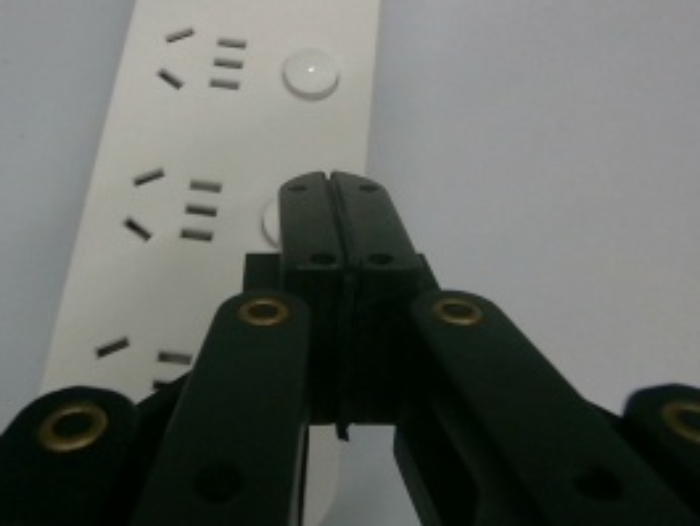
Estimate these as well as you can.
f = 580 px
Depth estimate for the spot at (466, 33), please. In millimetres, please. 202
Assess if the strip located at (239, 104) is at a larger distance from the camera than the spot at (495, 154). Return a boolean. False
